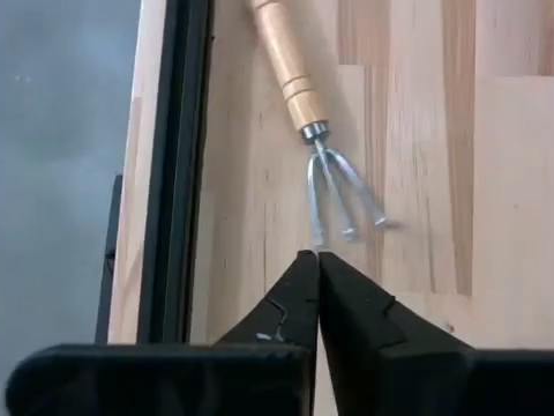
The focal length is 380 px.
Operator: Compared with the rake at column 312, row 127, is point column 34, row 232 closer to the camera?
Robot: no
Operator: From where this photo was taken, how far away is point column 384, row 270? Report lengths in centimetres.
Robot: 18.7 cm from the camera.
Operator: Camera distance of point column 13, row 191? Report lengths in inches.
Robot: I'd say 47.5 in.
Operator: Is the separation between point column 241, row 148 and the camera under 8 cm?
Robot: no
